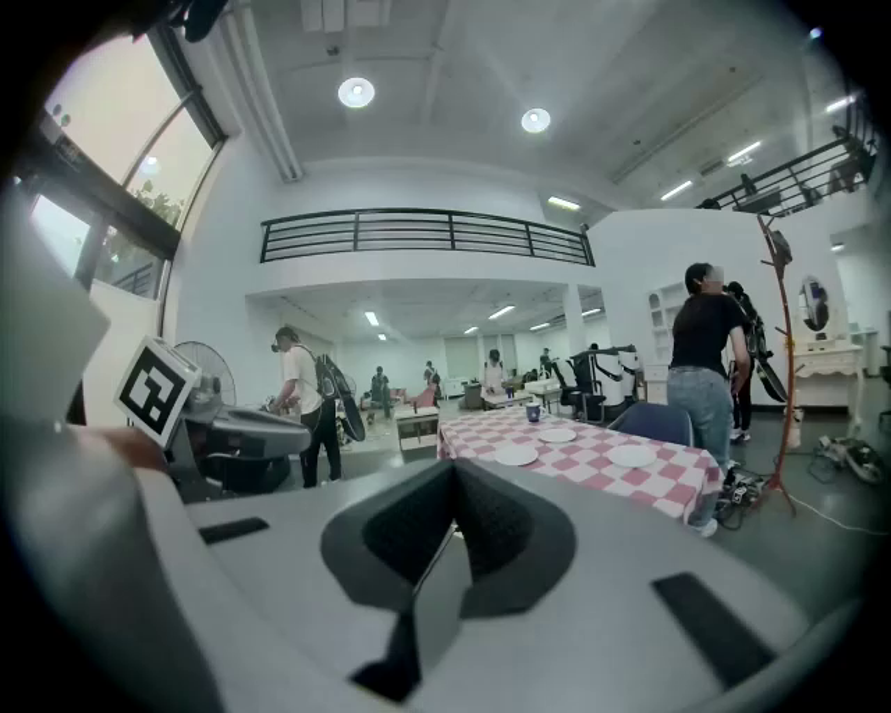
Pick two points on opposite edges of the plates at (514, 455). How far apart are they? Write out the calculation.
Physical size: about 15.2 cm
Edge pixels: (494, 455), (538, 455)
Size in pixels = 538 - 494 = 44 px
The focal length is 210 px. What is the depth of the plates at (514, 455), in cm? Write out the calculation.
Depth = focal length * physical size / size in pixels = 210 * 15.2 / 44 = 72.5 cm
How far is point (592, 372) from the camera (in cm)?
278.4
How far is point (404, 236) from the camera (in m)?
2.971
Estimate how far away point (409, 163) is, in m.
3.030
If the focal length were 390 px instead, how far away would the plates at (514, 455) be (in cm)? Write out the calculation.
Depth = focal length * physical size / size in pixels = 390 * 15.2 / 44 = 134.7 cm
